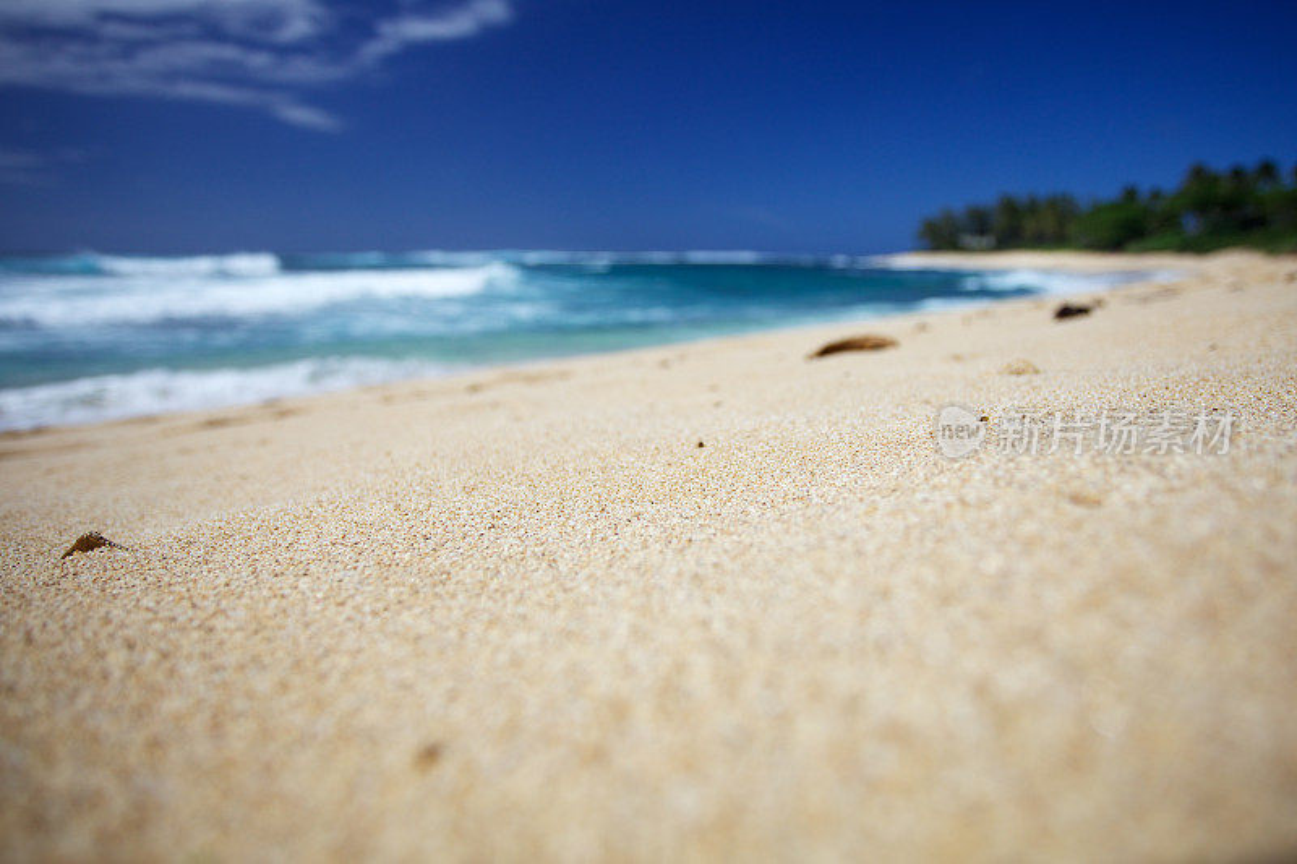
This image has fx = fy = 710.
Which is farther from the spot the photo was taken from, the spot at (915, 702) or the dark debris on sand located at (856, 344)?
the dark debris on sand located at (856, 344)
Checking: how far is the dark debris on sand located at (856, 344) from the spot at (1203, 671)?
My estimate is 40.8cm.
How far does the camera sit from the spot at (1203, 671)?
I'd say 17.6cm.
Depth estimate for the spot at (1276, 590), please.
That's 18.5cm.
I'd like the distance from the camera to the spot at (1229, 683).
Approximately 17.4cm.
What's the 3D distance the spot at (1276, 590) to the spot at (915, 702)?
Roughly 10.0cm.
